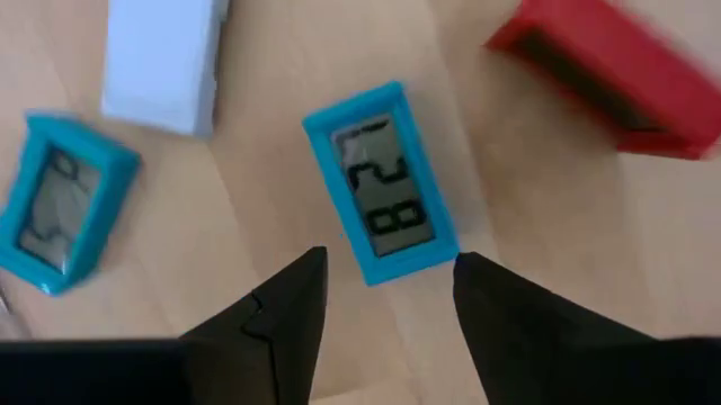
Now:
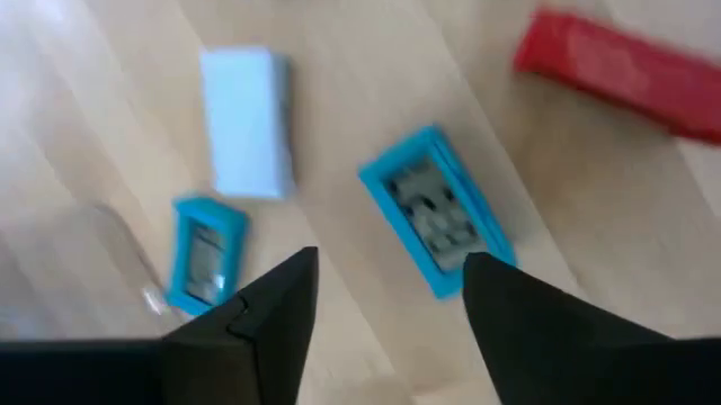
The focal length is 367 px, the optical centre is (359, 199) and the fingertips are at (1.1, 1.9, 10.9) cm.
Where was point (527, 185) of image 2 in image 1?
[480, 172]
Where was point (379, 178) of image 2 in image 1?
[325, 130]
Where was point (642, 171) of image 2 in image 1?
[591, 181]
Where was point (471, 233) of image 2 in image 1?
[419, 214]
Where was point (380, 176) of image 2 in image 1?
[327, 128]
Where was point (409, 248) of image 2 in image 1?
[345, 221]
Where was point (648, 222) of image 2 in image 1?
[585, 231]
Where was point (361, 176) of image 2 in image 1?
[305, 123]
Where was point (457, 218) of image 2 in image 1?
[406, 194]
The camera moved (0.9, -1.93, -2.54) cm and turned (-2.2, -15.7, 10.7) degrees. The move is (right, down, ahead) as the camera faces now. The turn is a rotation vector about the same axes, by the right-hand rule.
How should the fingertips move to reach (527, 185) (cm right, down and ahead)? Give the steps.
In image 1: (480, 172)
Lens distortion: small
Corrected for the turn = (480, 172) rotated by (2.2, 15.7, -10.7) degrees = (596, 117)
Shift in x = 596 - 527 = 69 px
Pixels from centre = 596 - 359 = 237 px
Depth = (focal length × move right - pixels from centre × move ahead) / shift = (367 × 0.9 - 237 × (-2.54)) / 69 = (330.3 - (-601.98)) / 69 = 932.28 / 69 = 13.5 cm
Right of the camera = (x - centre x) × depth / focal length = (527 - 359) × 13.5 / 367 = 6.2 cm
Down from the camera = (y - centre y) × depth / focal length = (185 - 199) × 13.5 / 367 = -0.5 cm
From the fingertips = (right, down, depth) - fingertips = (6.2, -0.5, 13.5) - (1.1, 1.9, 10.9) = (5.1, -2.4, 2.6) cm
Is that point where the fingertips would close? no
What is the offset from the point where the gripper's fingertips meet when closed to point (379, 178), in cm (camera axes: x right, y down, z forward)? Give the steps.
In image 1: (325, 130)
Lens distortion: small
Corrected for the turn = (325, 130) rotated by (2.2, 15.7, -10.7) degrees = (412, 113)
Shift in y = 113 - 178 = -65 px
Pixels from centre = 113 - 199 = -86 px
Depth = (focal length × move down - pixels from centre × move ahead) / shift = (367 × (-1.93) - (-86) × (-2.54)) / (-65) = (-708.31 - 218.44) / (-65) = -926.75 / (-65) = 14.3 cm
Right of the camera = (x - centre x) × depth / focal length = (379 - 359) × 14.3 / 367 = 0.8 cm
Down from the camera = (y - centre y) × depth / focal length = (178 - 199) × 14.3 / 367 = -0.8 cm
From the fingertips = (right, down, depth) - fingertips = (0.8, -0.8, 14.3) - (1.1, 1.9, 10.9) = (-0.3, -2.7, 3.4) cm
Is that point where the fingertips would close? no
